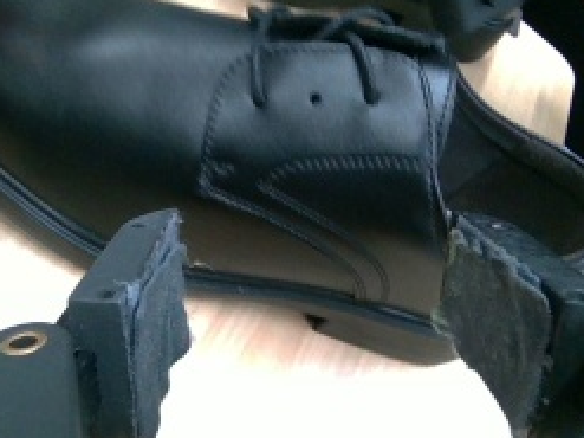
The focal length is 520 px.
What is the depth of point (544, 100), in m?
0.41
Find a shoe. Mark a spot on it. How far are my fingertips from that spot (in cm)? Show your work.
Where the fingertips would meet: at (308, 250), depth ~ 11.2 cm
Shoe: at (114, 105), depth ~ 16.9 cm
Forward = object depth - fingertip depth = 16.9 - 11.2 = 5.7 cm
Right of the fingertips ~ -5.9 cm
Down from the fingertips ~ -4.7 cm
Straight-line distance = sqrt(forward**2 + right**2 + down**2) = sqrt(5.7**2 + (-5.9)**2 + (-4.7)**2) = 9.5 cm
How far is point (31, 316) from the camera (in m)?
0.18
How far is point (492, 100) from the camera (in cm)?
37.4
